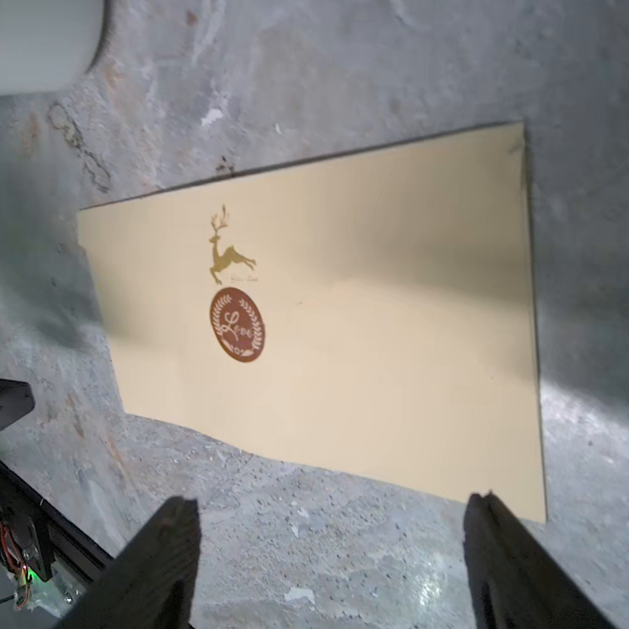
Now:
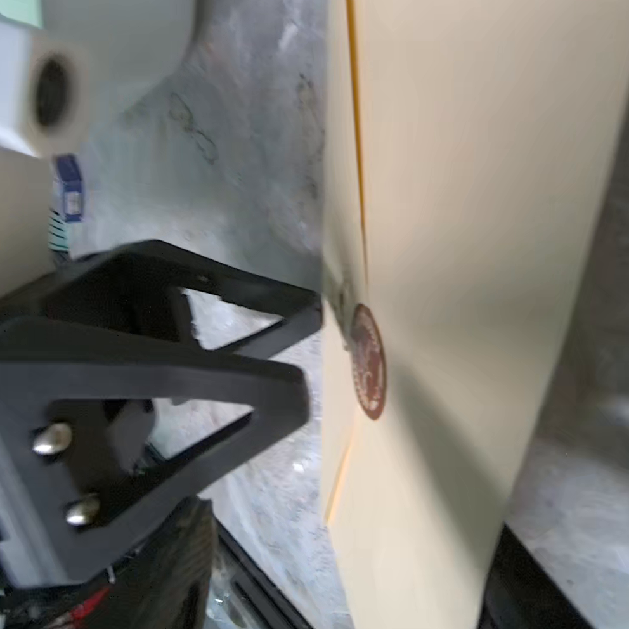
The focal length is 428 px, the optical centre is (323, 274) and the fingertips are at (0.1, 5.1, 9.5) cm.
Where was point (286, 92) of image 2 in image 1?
[204, 165]
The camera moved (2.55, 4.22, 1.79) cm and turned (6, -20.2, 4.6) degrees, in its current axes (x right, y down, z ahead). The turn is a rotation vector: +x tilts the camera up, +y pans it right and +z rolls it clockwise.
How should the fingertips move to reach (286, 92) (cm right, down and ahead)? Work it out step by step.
In image 1: (204, 165)
Lens distortion: small
Without the rotation = (204, 165) rotated by (-6, 20.2, -4.6) degrees = (353, 218)
Parallax in y = 218 - 92 = 126 px
Pixels from centre = 218 - 274 = -56 px
Depth = (focal length × move down - pixels from centre × move ahead) / parallax = (428 × 4.22 - (-56) × 1.79) / 126 = (1806.16 - (-100.24)) / 126 = 1906.4 / 126 = 15.1 cm
Right of the camera ≈ -1.3 cm
Down from the camera ≈ -6.0 cm
Offset = (right, down, depth) - fingertips = (-1.3, -6.0, 15.1) - (0.1, 5.1, 9.5) = (-1.4, -11.1, 5.6) cm
Would the fingertips close on that exact spot? no
